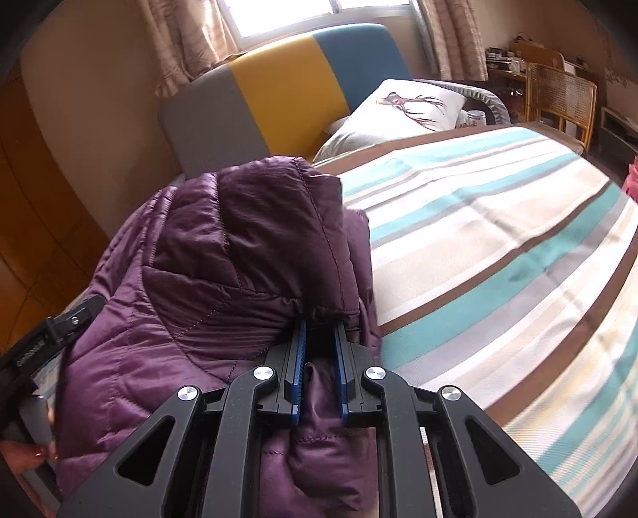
<question>What's the range from the camera to point column 226, row 327 in mm?</question>
<answer>About 113 millimeters from the camera.</answer>
<question>What's the range from the camera to point column 152, row 449 in mm?</question>
<answer>About 44 millimeters from the camera.</answer>
<question>What's the range from the camera to point column 329, row 339 in mm?</question>
<answer>About 112 millimeters from the camera.</answer>
<question>What's the range from the camera to point column 298, row 223 in mm?</question>
<answer>About 110 millimeters from the camera.</answer>
<question>What's the range from the camera to point column 355, row 414 in mm?</question>
<answer>About 66 millimeters from the camera.</answer>
<question>What's the range from the camera to point column 255, row 400 in mm?</question>
<answer>About 66 millimeters from the camera.</answer>
<question>Could you estimate how far point column 499, row 354 is from the camera in mm?</question>
<answer>That's 108 millimeters.</answer>
<question>Between point column 226, row 327 and point column 499, row 354, how far is it in mm?</question>
<answer>About 151 millimeters, straight-line.</answer>
